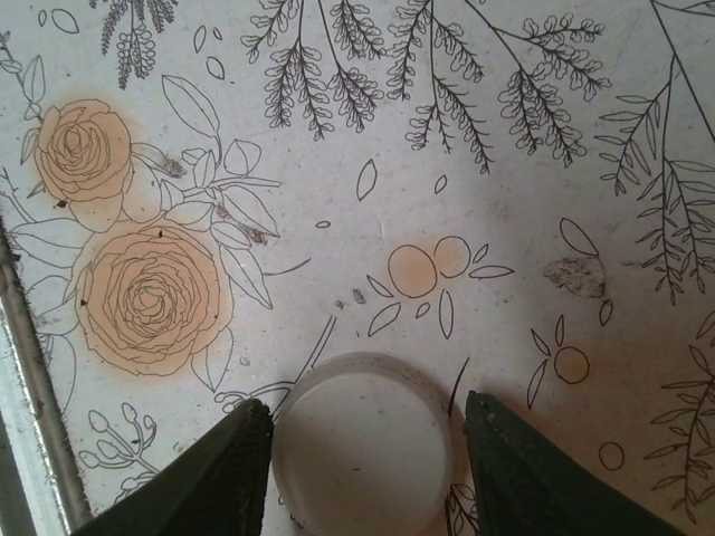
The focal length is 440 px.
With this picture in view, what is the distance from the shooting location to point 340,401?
0.09 metres

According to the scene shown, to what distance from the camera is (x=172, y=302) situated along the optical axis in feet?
0.35

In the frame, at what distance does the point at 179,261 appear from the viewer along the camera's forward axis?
0.11 metres

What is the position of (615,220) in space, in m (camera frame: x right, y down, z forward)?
(0.058, -0.012, 0.098)

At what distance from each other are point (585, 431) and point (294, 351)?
0.07 meters

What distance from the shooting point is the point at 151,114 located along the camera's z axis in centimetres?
10.8

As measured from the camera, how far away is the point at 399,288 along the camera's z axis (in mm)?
102

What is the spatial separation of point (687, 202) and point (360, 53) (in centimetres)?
8.3

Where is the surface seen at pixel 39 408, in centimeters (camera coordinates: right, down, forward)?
(-8.0, 3.4, 10.7)

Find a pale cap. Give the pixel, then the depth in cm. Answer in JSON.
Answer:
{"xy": [364, 436], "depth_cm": 9.6}

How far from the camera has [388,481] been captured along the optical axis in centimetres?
9.6

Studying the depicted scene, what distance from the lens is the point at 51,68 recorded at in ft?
0.36

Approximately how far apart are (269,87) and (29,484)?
0.11 meters

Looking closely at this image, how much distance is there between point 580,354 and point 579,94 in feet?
0.20

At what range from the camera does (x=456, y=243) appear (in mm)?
101
